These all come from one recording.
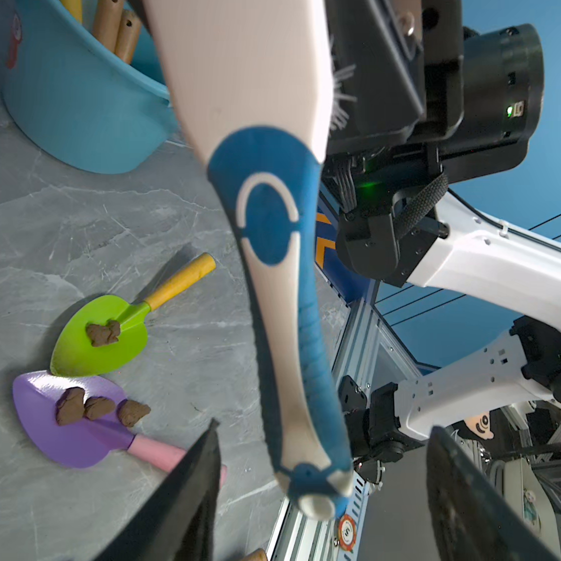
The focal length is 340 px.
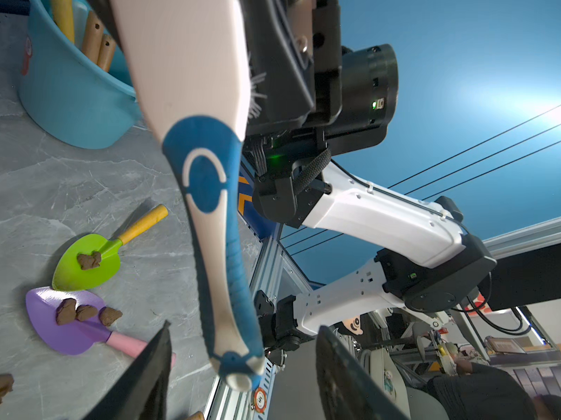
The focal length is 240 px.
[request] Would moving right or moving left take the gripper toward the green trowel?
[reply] Left
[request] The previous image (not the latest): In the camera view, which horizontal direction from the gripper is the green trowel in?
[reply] Left
